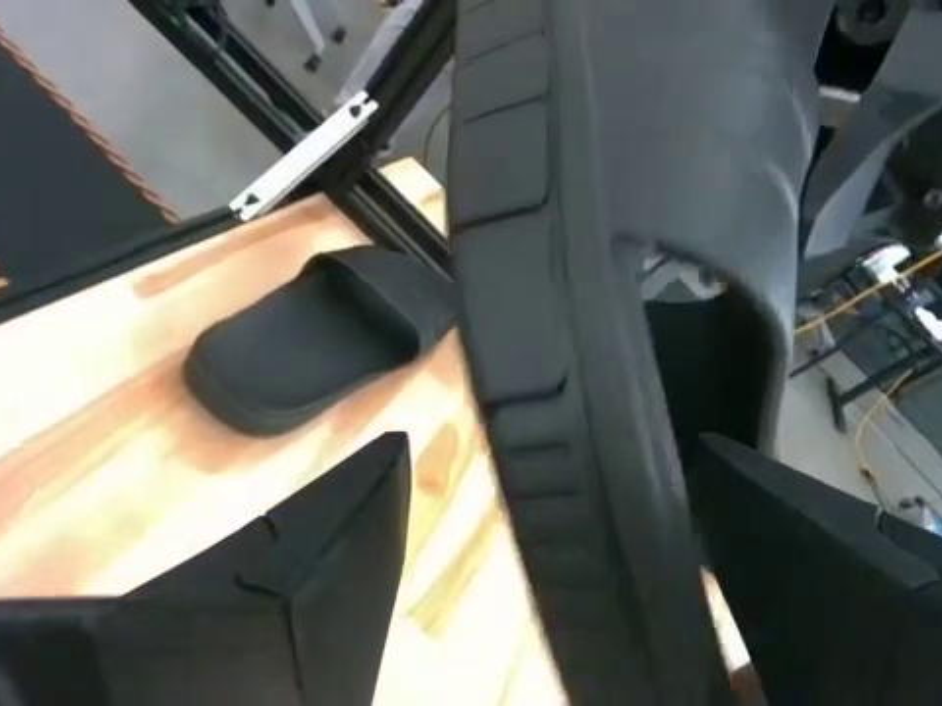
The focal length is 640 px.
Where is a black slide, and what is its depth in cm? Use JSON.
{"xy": [350, 322], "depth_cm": 49.4}
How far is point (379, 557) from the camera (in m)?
0.087
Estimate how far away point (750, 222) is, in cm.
9.7
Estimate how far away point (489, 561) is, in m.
0.485
